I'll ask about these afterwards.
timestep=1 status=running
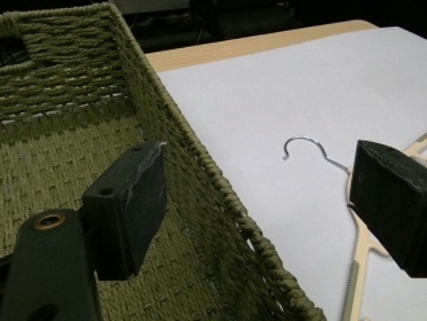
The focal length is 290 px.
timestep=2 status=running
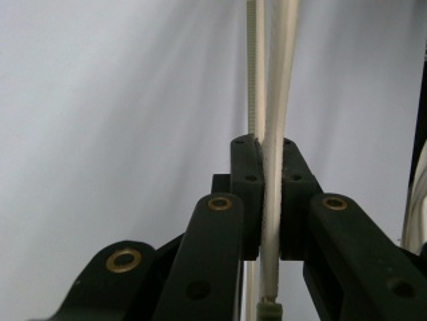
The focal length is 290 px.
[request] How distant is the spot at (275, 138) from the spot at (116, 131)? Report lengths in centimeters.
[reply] Roughly 11.8 cm
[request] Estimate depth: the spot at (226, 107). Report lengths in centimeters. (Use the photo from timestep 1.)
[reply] Roughly 39.1 cm
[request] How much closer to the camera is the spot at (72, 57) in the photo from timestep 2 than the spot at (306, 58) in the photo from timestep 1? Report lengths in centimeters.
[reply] 31.5 cm
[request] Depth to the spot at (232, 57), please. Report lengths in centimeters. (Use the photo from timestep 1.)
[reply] Roughly 52.2 cm
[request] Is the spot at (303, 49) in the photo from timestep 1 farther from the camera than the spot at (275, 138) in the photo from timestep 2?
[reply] Yep
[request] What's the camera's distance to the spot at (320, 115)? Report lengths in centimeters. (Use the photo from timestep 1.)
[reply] Roughly 38.6 cm
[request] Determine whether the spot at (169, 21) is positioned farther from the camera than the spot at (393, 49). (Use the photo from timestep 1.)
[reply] Yep
